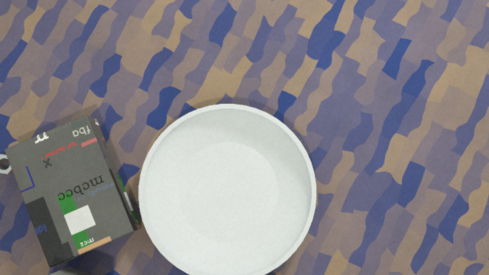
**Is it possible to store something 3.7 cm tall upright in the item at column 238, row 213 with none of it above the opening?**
No

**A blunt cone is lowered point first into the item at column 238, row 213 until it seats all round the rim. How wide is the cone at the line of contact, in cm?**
16.9

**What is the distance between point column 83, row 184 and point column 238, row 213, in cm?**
15.8

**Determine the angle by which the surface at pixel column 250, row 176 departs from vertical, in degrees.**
90

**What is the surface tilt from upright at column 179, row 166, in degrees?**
68

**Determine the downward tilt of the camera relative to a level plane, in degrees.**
84

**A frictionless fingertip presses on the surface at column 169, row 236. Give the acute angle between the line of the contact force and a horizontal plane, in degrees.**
57

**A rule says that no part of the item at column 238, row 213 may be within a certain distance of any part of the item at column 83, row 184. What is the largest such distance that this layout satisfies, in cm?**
0.9

